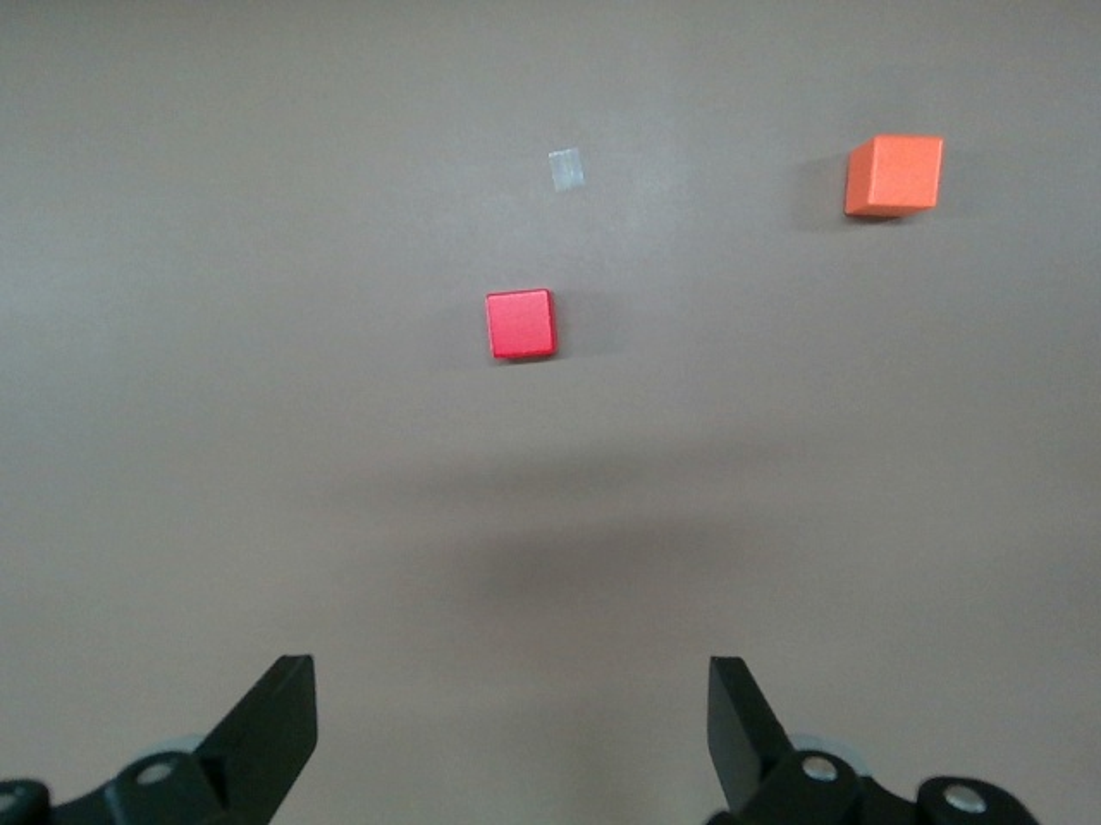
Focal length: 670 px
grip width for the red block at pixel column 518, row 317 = 0.050 meters.
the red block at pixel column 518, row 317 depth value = 0.503 meters.
